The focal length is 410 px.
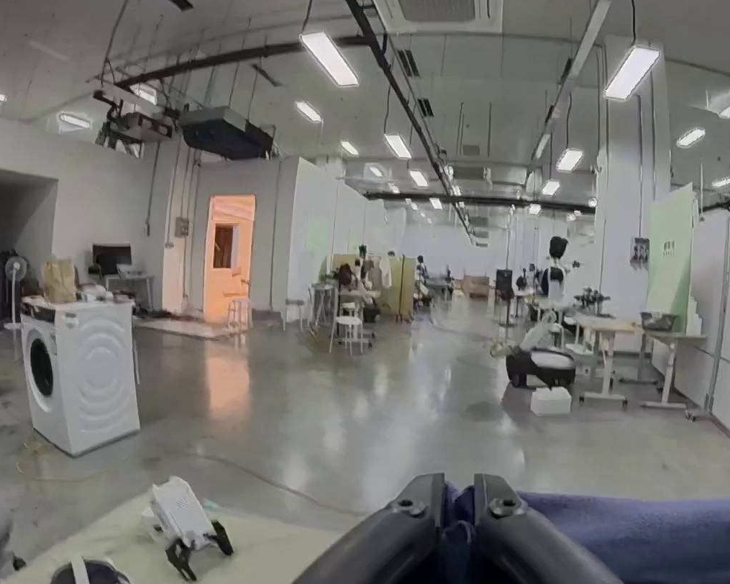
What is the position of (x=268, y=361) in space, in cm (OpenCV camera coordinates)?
(-114.1, 79.1, 468.2)

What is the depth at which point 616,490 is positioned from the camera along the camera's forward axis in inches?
68.22

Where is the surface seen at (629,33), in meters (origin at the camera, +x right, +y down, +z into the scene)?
(3.730, -4.041, 4.429)

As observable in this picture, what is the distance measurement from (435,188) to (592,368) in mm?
4742

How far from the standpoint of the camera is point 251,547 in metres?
0.815

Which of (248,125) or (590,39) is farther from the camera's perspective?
(248,125)

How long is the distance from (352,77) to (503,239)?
392.2cm

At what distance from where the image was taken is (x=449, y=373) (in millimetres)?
4368

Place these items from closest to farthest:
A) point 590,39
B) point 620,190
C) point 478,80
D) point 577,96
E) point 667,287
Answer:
point 667,287 → point 590,39 → point 620,190 → point 577,96 → point 478,80

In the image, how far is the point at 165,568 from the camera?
0.699 m

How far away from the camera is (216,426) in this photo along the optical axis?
8.883 ft

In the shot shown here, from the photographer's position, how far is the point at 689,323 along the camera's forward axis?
109.54 inches

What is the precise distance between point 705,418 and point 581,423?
1.188 metres

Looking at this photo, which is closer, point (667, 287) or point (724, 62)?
point (667, 287)

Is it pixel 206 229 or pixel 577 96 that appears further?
pixel 206 229

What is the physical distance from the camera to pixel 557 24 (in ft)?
15.662

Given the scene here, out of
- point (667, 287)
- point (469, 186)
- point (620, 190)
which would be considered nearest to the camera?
point (667, 287)

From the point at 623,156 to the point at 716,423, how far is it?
4.200 meters

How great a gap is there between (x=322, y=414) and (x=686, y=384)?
3.400 m

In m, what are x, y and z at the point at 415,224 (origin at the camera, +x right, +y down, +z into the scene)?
(0.903, -1.254, 7.403)

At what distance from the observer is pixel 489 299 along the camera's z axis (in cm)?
669.6

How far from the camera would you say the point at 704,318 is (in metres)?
2.754

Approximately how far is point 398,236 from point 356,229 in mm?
802
